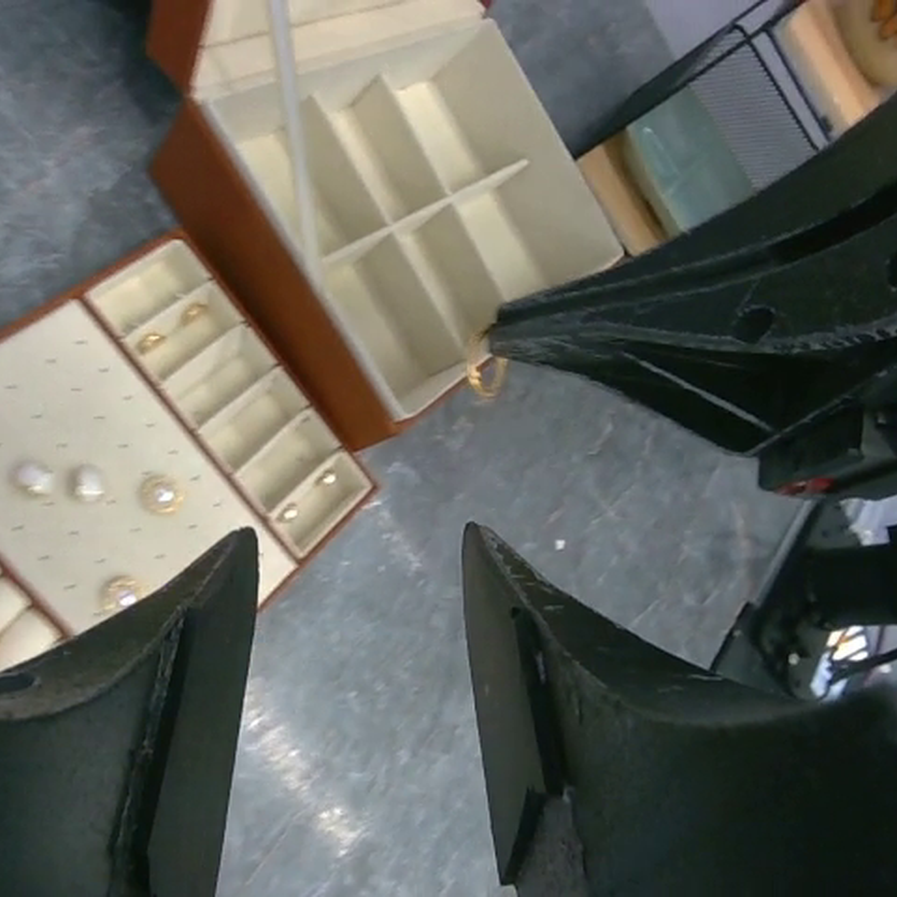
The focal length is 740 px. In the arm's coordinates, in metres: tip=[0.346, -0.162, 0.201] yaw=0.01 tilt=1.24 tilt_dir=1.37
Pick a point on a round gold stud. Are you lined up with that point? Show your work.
Round gold stud: pixel (161, 496)
Going straight down, the gripper lands at: (125, 614)
Gap right in the picture ≈ 0.004 m
Gap up in the picture ≈ 0.045 m
Picture right, in the arm's axes = (cos(yaw), sin(yaw)) = (cos(0.01), sin(0.01)) = (1.000, 0.010)
Picture up, in the arm's axes = (-sin(yaw), cos(yaw)) = (-0.010, 1.000)
Move = gap right · picture right + gap up · picture up = 0.004 · (1.000, 0.010) + 0.045 · (-0.010, 1.000) = (0.004, 0.045) m
Goal = tip + move = (0.346, -0.162) + (0.004, 0.045) = (0.350, -0.117) m
Distance to move = √(0.004² + 0.045²) = 0.045 m
Lined up (within 0.02 m)? 0.045 ≥ 0.02, so no
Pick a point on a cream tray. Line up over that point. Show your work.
Cream tray: pixel (12, 499)
Going straight down, the gripper lands at: (125, 614)
Gap right in the picture ≈ -0.051 m
Gap up in the picture ≈ 0.038 m
Picture right, in the arm's axes = (cos(yaw), sin(yaw)) = (cos(0.01), sin(0.01)) = (1.000, 0.010)
Picture up, in the arm's axes = (-sin(yaw), cos(yaw)) = (-0.010, 1.000)
Move = gap right · picture right + gap up · picture up = -0.051 · (1.000, 0.010) + 0.038 · (-0.010, 1.000) = (-0.051, 0.037) m
Goal = tip + move = (0.346, -0.162) + (-0.051, 0.037) = (0.295, -0.125) m
Distance to move = √((-0.051)² + 0.037²) = 0.063 m
Lined up to begin with (within 0.02 m)? 0.063 ≥ 0.02, so no
